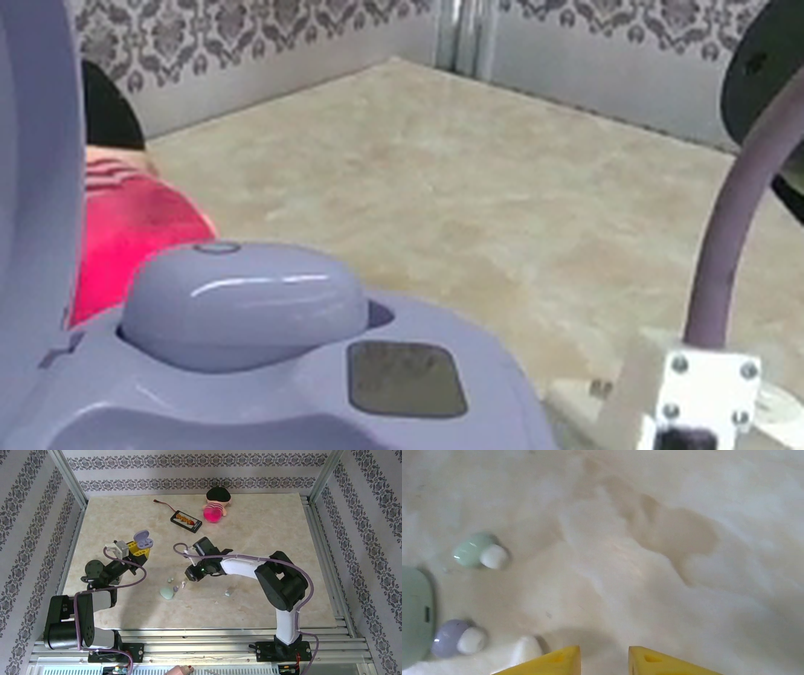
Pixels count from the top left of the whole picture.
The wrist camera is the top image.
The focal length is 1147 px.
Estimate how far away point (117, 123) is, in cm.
59.0
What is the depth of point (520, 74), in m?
0.986
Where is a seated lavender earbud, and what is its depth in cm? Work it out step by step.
Location: (239, 297)
Endpoints: (123, 307), (366, 307)
Apparent size = 366 - 123 = 243 px
True size ~ 2.0 cm
Depth = focal length * true size / apparent size = 1147 * 2.0 / 243 = 9.4 cm
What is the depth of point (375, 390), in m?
0.084
